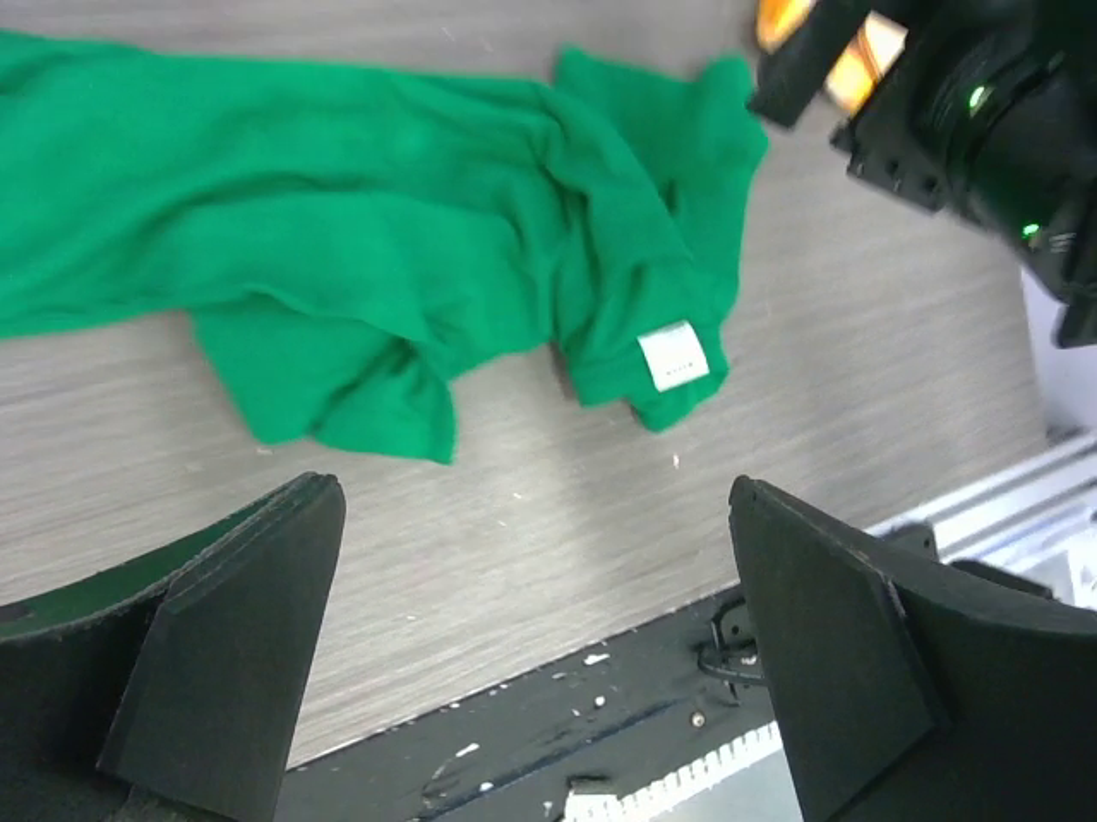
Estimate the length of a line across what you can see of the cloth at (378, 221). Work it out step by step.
Real size ≈ 20.2 cm
Edges: (372, 450), (383, 69)
Apparent size = √((383 − 372)² + (450 − 69)²) = 381 px
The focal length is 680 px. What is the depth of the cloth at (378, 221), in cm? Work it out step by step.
Distance = focal length × real size ÷ apparent size = 680 × 20.2 ÷ 381 = 36.1 cm
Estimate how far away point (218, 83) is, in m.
0.322
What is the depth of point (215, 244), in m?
0.320
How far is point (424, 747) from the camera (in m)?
0.392
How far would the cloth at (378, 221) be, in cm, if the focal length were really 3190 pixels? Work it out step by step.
Distance = focal length × real size ÷ apparent size = 3190 × 20.2 ÷ 381 = 169.1 cm
